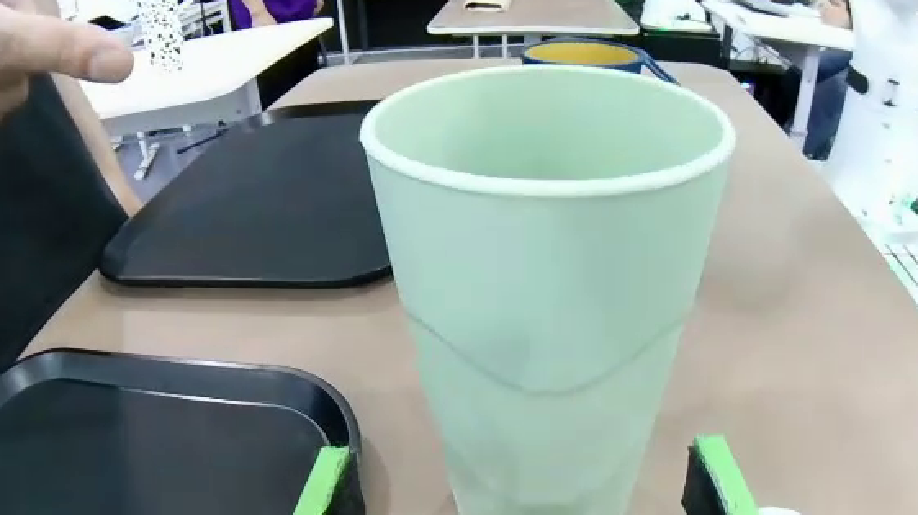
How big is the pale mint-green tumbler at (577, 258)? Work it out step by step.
True size ≈ 13.4 cm
Endpoints: (531, 68), (633, 486)
Size in the image = √((633 − 531)² + (486 − 68)²) = 430 px
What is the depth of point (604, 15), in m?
1.727
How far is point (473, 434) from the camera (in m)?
0.153
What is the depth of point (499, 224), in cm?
10.4
